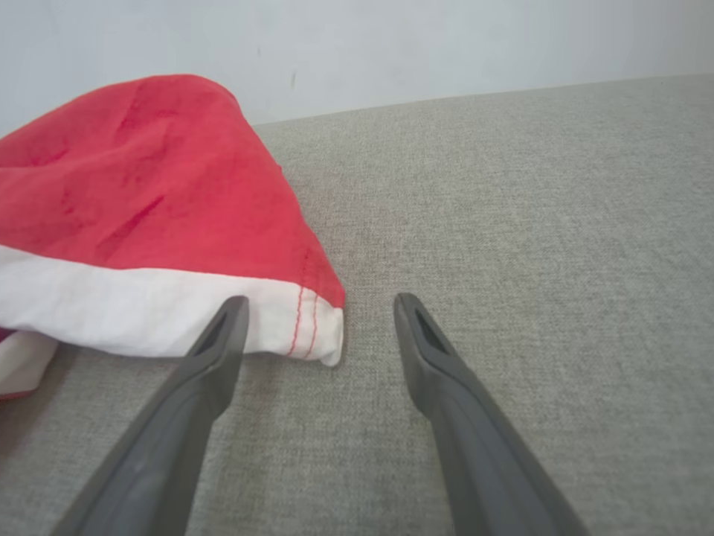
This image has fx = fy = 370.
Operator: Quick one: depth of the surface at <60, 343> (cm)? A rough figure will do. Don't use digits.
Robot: Fourteen centimetres.
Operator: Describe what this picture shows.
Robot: A gripper with two grey fingers is held over a grey surface beside a crumpled piece of red and white cloth, with a pale wall behind.
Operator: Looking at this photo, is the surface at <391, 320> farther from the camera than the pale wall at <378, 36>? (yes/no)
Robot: No.
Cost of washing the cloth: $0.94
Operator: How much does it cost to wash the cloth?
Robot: Washing the cloth costs $0.94.
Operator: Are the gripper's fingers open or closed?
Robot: Open
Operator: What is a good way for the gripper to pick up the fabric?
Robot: Pinch a raised fold gently
